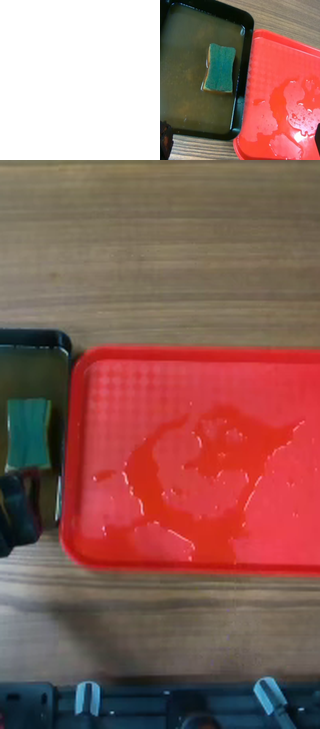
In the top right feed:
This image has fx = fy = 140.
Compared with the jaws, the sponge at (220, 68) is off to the left.
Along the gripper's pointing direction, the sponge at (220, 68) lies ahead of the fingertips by 18.6 centimeters.
